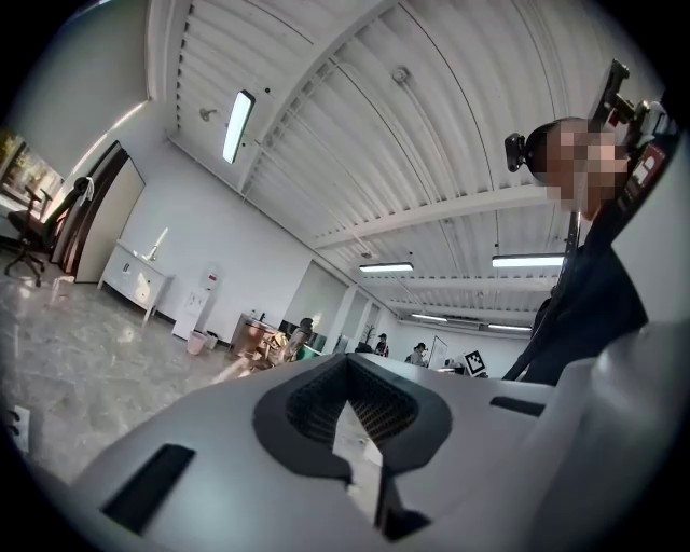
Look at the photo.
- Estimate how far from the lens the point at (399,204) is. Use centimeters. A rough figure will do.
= 215
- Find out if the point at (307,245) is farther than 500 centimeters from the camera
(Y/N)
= N
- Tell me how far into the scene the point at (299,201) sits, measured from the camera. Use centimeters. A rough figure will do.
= 286
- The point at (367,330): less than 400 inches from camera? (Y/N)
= Y
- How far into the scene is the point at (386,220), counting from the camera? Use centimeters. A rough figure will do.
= 242
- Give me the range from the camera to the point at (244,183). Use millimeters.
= 2526
